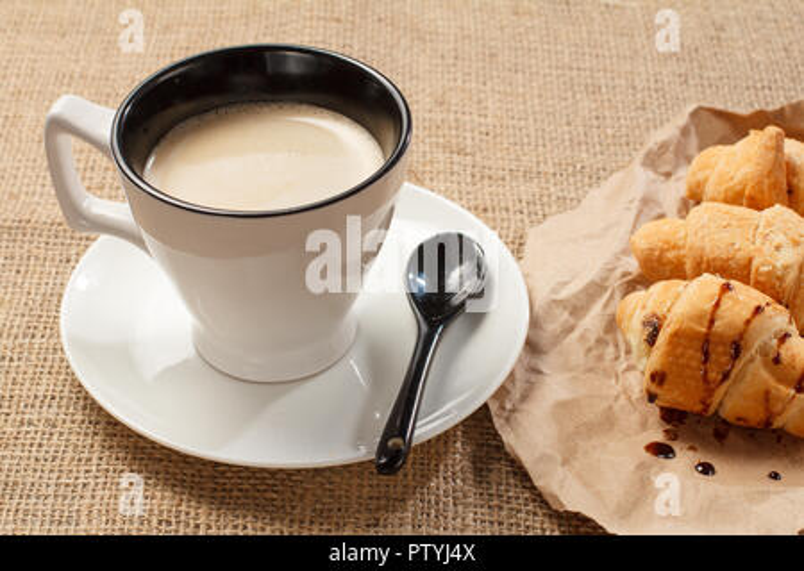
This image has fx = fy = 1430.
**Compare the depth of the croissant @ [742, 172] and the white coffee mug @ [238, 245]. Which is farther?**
The croissant.

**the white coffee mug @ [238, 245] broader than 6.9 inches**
No.

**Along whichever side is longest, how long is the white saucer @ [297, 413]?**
6 inches.

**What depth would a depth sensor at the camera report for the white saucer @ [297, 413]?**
18 inches.

